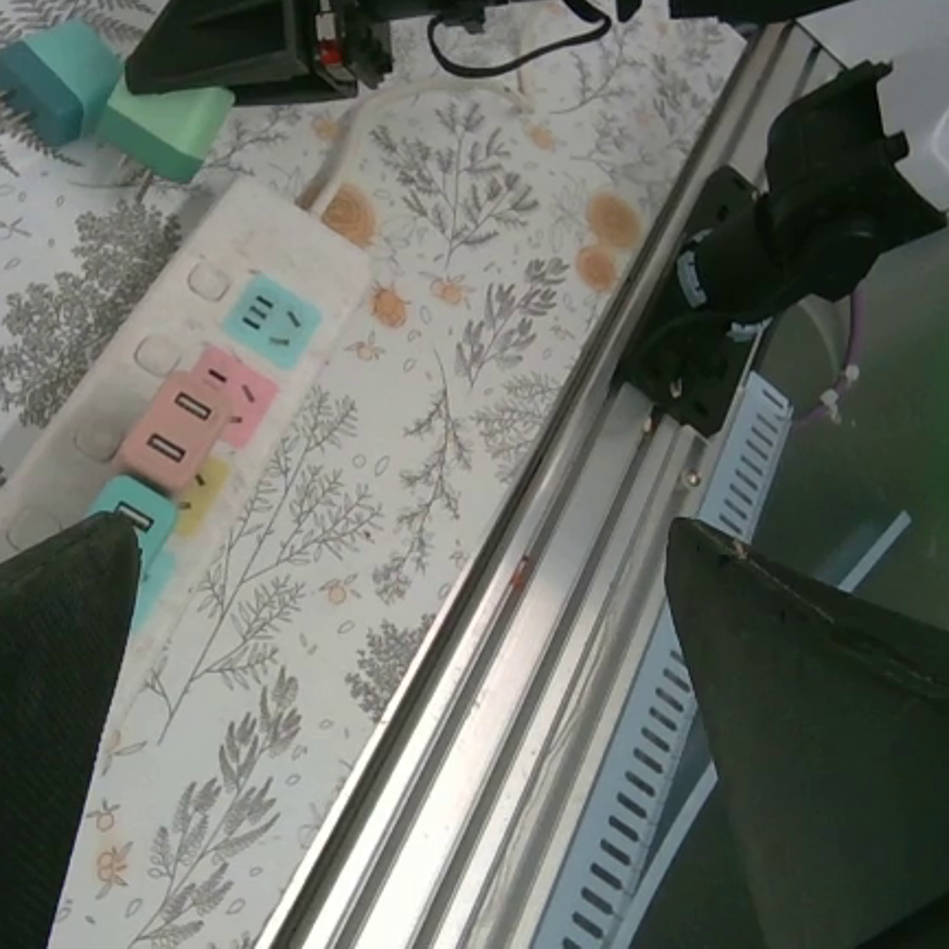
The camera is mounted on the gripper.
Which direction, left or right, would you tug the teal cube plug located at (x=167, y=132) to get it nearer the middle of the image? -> right
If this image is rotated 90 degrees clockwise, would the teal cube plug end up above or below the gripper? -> above
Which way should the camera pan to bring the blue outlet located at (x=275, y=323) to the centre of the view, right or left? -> left
